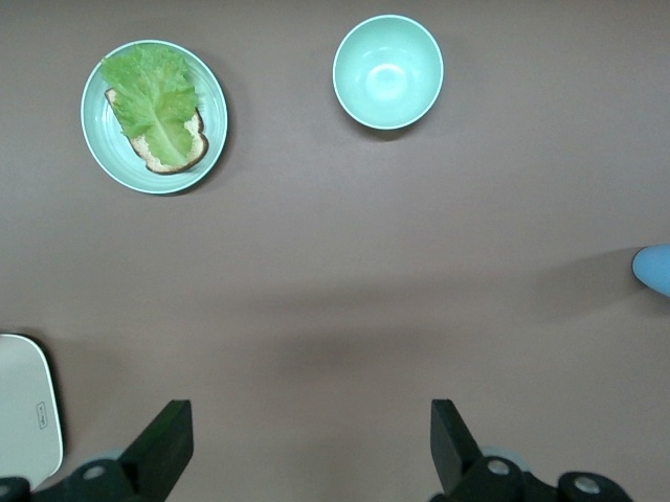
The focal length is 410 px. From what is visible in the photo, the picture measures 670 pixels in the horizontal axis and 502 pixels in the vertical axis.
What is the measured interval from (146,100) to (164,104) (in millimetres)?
25

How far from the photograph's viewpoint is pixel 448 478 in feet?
0.406

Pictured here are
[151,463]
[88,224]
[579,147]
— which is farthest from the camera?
[88,224]

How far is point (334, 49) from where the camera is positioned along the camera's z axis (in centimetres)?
53.9

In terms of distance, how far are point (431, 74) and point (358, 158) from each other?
0.139 metres

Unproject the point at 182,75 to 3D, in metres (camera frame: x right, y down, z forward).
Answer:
(-0.201, -0.232, 0.520)

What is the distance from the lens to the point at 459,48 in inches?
21.01

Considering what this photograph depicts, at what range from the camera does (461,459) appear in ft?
0.372

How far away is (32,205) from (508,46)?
0.698 metres

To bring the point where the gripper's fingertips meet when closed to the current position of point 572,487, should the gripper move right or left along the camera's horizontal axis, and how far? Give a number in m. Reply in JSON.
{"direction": "right", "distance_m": 0.065}

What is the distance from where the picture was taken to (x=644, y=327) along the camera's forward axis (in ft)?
1.901

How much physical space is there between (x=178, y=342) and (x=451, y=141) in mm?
488

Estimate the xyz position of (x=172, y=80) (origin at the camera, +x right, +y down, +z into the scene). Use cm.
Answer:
(-21.4, -22.6, 51.8)

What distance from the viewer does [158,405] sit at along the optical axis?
0.620 m

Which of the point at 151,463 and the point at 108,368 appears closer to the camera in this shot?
the point at 151,463

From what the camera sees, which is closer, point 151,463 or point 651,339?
point 151,463

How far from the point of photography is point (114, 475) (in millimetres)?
102

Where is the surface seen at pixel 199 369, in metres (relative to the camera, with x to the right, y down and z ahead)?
(-0.209, 0.172, 0.609)

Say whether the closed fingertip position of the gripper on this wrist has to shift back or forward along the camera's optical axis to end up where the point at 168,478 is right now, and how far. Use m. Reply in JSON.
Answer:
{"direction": "back", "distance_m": 0.035}

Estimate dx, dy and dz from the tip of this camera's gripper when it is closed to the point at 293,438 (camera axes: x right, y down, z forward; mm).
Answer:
(-58, 219, 456)

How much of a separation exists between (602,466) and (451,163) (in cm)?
51.3

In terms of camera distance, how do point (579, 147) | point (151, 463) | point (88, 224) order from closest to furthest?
point (151, 463) < point (579, 147) < point (88, 224)

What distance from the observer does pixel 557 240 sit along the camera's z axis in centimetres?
56.5

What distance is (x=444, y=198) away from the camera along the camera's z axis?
0.562 m

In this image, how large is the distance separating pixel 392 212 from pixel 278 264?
0.577 ft

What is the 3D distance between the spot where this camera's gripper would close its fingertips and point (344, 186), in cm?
43.0
